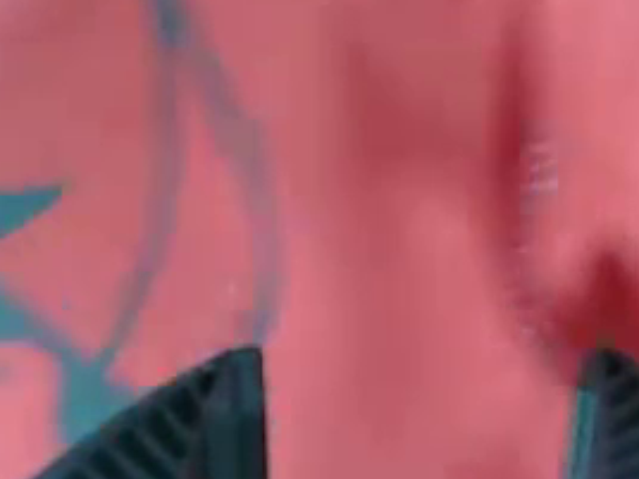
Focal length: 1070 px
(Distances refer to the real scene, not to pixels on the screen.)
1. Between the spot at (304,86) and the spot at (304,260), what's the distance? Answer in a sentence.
It comes to 0.026 meters.
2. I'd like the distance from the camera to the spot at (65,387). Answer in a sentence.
It's about 0.159 meters away.
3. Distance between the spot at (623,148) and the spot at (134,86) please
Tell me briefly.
About 0.074 meters.
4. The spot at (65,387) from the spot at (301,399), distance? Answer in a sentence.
I get 0.035 meters.
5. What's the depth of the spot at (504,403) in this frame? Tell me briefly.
Maybe 0.156 meters.
